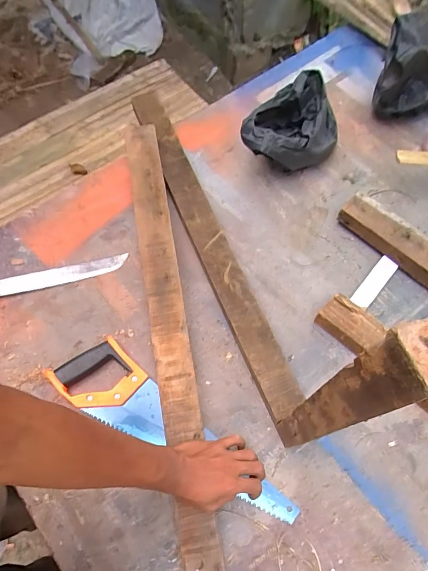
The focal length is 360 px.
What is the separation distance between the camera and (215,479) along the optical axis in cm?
43.9

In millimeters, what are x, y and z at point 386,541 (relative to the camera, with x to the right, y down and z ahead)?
(248, 367, 461)

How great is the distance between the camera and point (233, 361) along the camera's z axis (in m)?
0.60

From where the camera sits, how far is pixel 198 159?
812 millimetres

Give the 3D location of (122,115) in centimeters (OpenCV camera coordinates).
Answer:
(-29.6, -52.6, 129.3)

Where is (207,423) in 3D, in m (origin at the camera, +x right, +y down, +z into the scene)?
(-0.010, 0.223, 0.551)

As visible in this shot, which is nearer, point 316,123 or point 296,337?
point 296,337

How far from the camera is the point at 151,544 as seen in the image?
0.47 m

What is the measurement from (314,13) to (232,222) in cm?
184.6

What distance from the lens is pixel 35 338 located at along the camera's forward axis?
62.4 centimetres

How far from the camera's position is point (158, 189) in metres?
0.70

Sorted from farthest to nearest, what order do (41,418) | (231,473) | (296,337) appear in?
(296,337), (231,473), (41,418)

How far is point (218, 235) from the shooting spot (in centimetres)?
68.8

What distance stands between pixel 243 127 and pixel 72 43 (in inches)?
77.78

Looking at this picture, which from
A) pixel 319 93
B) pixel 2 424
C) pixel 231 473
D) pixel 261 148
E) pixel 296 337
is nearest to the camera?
pixel 2 424

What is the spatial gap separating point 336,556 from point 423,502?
0.508 feet

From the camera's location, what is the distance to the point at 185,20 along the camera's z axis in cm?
220.3

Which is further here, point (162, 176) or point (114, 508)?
point (162, 176)

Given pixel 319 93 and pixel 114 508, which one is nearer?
pixel 114 508

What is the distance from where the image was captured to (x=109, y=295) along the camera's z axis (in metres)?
0.66

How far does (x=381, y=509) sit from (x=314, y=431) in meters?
0.29

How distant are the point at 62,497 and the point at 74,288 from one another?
353mm

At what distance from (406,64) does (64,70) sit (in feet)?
6.30
